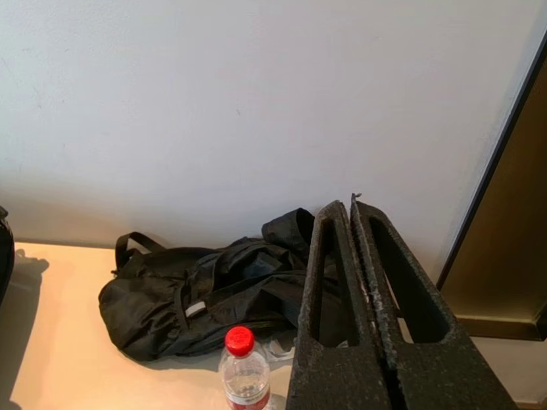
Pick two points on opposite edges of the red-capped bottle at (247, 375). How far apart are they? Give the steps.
True span ≈ 6.1 cm
Edges: (223, 382), (269, 370)
Apparent span = √((269 − 223)² + (382 − 370)²) = 48 px
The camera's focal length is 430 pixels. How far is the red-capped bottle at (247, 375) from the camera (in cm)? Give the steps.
Distance from the camera = focal length × true span ÷ apparent span = 430 × 6.1 ÷ 48 = 54.6 cm
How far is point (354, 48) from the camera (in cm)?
54.9
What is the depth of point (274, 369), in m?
0.684
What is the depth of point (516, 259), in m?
0.838
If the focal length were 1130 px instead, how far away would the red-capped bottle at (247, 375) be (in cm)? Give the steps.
Distance from the camera = focal length × true span ÷ apparent span = 1130 × 6.1 ÷ 48 = 143.6 cm
